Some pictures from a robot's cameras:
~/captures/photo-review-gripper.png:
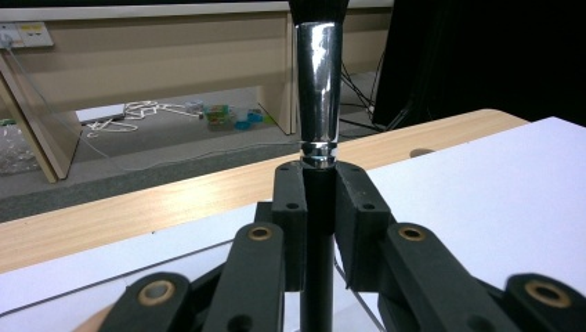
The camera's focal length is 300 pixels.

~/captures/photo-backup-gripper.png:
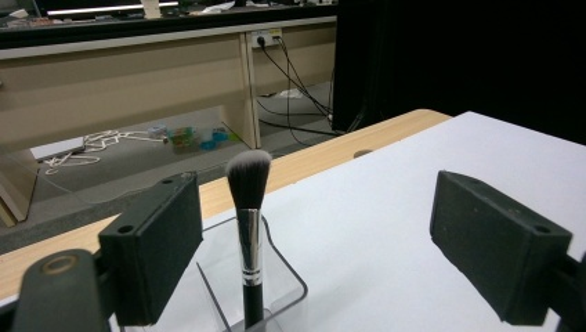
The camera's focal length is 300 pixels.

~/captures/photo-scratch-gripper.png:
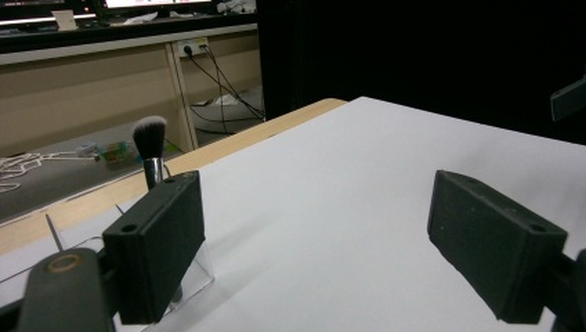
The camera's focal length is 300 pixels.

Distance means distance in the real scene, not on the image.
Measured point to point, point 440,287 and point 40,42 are 1.53 metres apart.
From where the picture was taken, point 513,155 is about 0.37 metres away.
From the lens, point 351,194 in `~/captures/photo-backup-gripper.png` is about 0.37 metres away.
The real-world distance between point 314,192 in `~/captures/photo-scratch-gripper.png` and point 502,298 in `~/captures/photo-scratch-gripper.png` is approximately 0.32 metres.
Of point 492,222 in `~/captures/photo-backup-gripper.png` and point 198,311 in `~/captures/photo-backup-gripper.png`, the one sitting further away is point 198,311 in `~/captures/photo-backup-gripper.png`.
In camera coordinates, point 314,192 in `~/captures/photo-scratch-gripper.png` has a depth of 0.38 metres.
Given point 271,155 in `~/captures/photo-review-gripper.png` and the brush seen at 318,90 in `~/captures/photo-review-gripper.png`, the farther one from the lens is point 271,155 in `~/captures/photo-review-gripper.png`.
